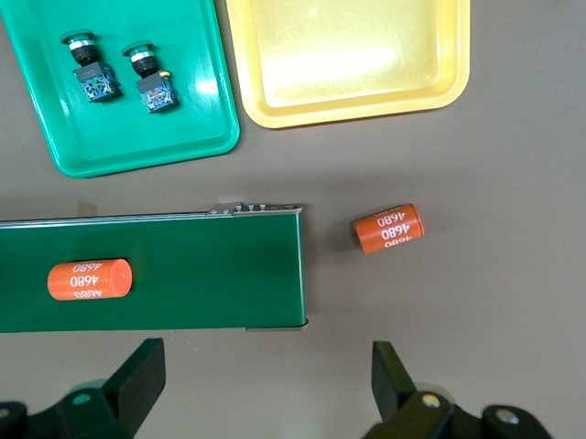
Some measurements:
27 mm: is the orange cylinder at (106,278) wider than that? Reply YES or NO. YES
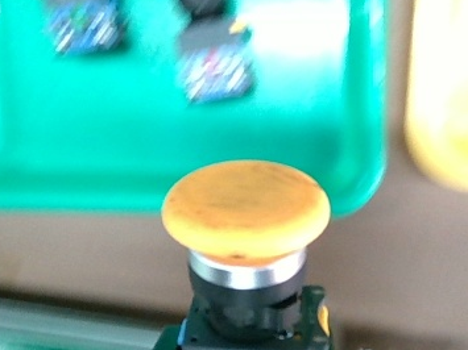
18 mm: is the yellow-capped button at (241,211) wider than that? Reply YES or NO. YES
